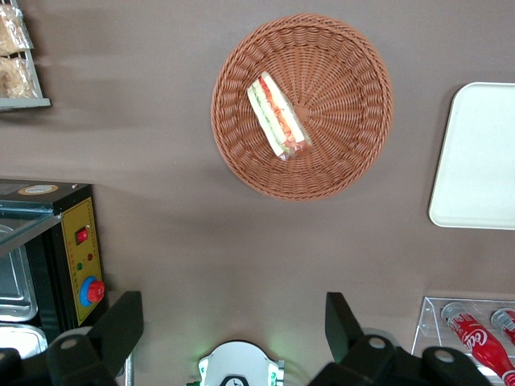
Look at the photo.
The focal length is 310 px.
Check which of the sandwich and the cream-white tray is farther from the camera.
=> cream-white tray
Teleop here, how wide is the sandwich so I can set the jaws in mm? A rough figure will do. Just the number.
=> 54
what is distance of the black appliance to the camera
(Unit: mm) A rough figure will do. Just the number.
=> 535
